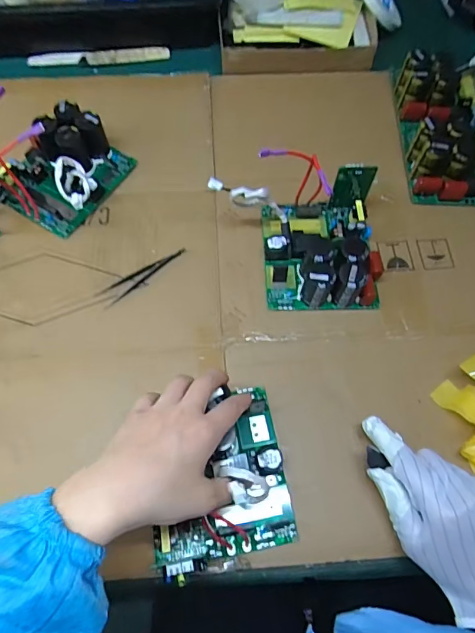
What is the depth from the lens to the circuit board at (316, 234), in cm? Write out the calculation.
Edge pixels: (346, 165), (346, 309)
Actual size across the line of sight ≈ 15.6 cm
Apparent size = 309 − 165 = 144 px
Focal length ≈ 440 px
Distance = focal length × actual size / apparent size = 440 × 15.6 / 144 = 47.7 cm
